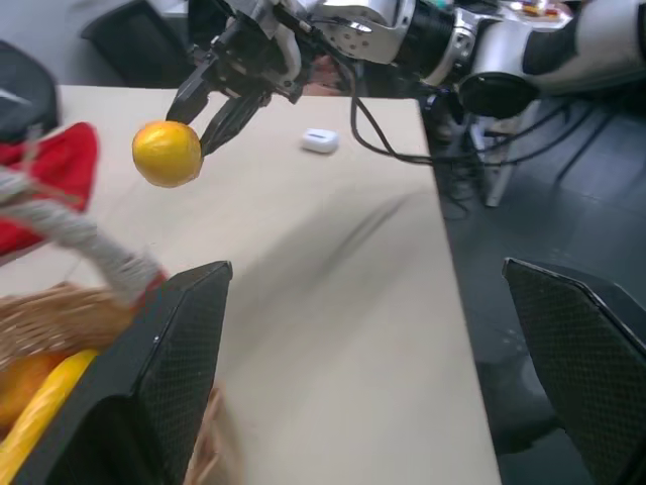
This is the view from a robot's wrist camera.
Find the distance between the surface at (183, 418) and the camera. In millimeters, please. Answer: 68 mm
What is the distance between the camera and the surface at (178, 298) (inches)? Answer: 2.9 in
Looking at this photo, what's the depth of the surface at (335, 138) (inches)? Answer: 21.8 in
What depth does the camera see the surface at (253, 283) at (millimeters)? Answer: 381 mm
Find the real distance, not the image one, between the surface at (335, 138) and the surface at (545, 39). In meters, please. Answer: 0.295 m
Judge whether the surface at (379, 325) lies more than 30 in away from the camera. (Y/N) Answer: N
